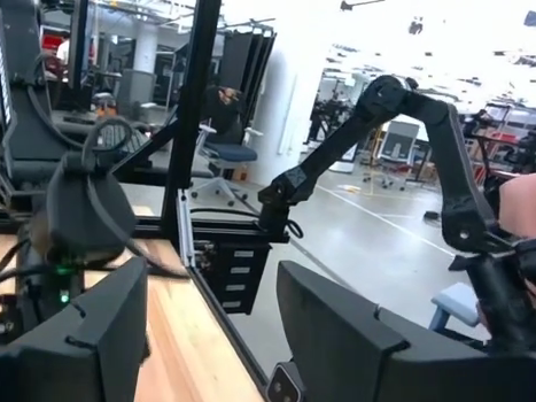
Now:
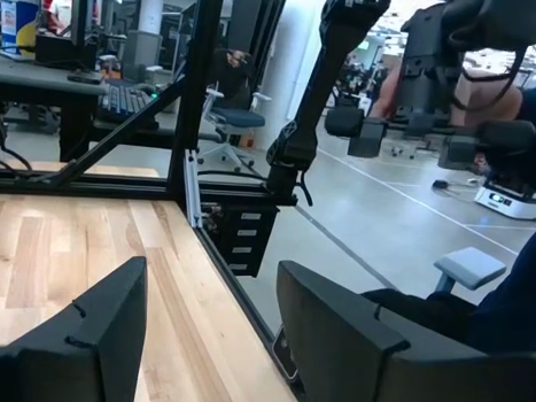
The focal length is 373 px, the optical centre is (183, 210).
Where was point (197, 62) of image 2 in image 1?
[189, 108]
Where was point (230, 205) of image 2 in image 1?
[222, 242]
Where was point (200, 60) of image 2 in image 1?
[191, 106]
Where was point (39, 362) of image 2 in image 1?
on the gripper
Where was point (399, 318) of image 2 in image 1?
on the gripper
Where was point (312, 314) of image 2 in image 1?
on the gripper
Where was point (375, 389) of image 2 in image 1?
on the gripper
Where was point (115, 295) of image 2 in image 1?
on the gripper
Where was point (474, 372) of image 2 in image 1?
on the gripper
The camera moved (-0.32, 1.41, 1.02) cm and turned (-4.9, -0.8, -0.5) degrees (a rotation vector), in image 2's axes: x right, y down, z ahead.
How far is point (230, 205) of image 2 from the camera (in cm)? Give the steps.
Same point in image 1: (222, 242)
Lens distortion: small
With the camera's turn undone = (222, 242) rotated by (4.9, 0.8, 0.5) degrees = (227, 210)
Parallax in y = 210 - 205 = 5 px, too small to triangulate
Depth by eye: about 91.5 cm
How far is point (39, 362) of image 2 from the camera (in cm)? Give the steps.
Same point in image 1: it moves with the camera, so can't triangulate
Depth by eye: about 4.1 cm
